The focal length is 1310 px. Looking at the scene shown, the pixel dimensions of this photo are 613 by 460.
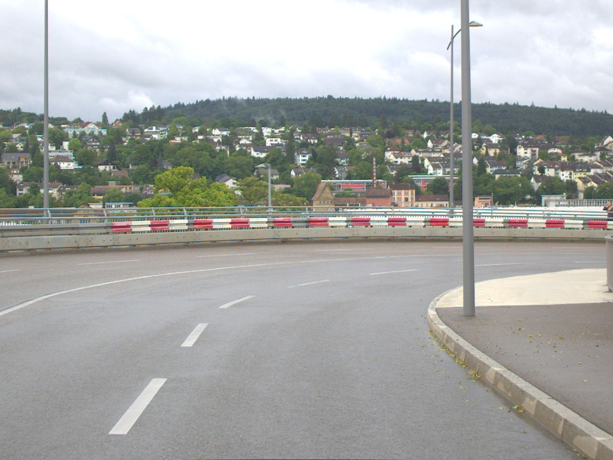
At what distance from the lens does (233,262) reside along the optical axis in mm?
35025

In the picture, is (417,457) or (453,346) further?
(453,346)

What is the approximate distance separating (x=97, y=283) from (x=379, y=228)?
81.4ft

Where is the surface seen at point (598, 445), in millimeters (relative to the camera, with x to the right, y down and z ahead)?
(1838, 1345, 8298)

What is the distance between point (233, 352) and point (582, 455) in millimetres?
6760

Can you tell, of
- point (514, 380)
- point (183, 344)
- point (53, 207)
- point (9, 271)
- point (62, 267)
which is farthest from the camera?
point (53, 207)

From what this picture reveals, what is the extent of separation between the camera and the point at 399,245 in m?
46.3

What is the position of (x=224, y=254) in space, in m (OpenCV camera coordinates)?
(-2.44, 0.72, 39.09)

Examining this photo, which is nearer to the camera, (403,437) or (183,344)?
(403,437)

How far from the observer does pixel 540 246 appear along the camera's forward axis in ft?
164

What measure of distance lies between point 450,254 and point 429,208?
8.49m

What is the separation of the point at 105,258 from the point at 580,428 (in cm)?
2675

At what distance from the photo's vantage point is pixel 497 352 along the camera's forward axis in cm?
1373

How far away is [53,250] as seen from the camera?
36517 mm

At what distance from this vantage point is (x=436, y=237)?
51375mm

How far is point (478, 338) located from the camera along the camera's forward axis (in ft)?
50.9

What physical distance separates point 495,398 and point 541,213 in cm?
4708

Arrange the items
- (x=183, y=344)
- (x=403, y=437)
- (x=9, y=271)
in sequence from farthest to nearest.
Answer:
(x=9, y=271), (x=183, y=344), (x=403, y=437)

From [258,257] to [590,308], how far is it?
61.5ft

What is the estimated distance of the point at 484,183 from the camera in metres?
18.4

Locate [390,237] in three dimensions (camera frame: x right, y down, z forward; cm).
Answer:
(318, 29, 4984)

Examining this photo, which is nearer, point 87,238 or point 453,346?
point 453,346

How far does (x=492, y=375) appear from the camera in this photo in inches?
504
